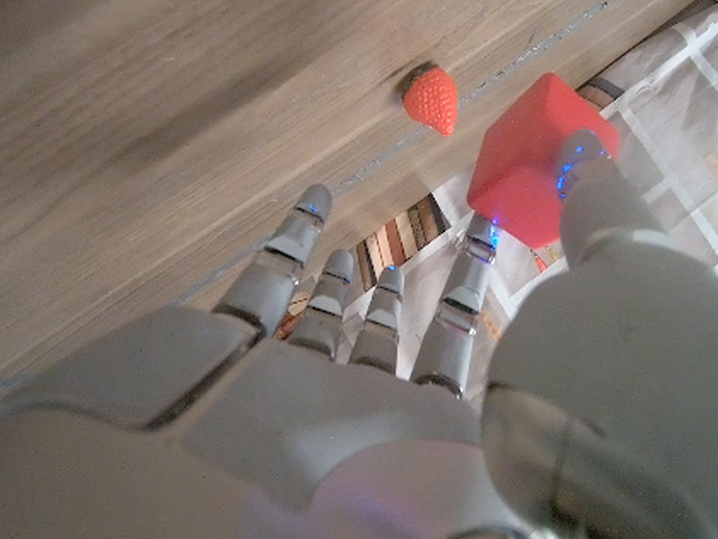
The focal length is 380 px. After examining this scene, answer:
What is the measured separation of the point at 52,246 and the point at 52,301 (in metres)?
0.066

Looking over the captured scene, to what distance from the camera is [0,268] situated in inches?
9.36

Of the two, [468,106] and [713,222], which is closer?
[468,106]

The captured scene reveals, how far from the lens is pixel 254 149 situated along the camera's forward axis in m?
0.266

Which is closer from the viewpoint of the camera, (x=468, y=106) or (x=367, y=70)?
(x=367, y=70)

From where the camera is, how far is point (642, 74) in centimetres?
58.4

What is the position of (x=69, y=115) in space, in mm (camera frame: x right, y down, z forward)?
(-116, -58, 179)

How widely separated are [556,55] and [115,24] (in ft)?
1.484

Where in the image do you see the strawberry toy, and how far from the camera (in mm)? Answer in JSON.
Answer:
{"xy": [430, 101], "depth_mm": 280}

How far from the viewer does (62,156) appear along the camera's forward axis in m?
0.195

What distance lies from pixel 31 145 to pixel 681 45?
2.765 feet

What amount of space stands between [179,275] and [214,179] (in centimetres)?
12.8

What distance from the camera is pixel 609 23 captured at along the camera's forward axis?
17.05 inches

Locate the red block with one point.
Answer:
(541, 161)

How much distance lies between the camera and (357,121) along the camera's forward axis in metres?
0.307

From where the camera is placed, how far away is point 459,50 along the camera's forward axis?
0.298m

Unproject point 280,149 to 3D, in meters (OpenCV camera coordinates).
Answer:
(-0.052, -0.078, 0.282)

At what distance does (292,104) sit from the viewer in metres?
0.247

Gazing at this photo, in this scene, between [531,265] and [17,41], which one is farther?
[531,265]
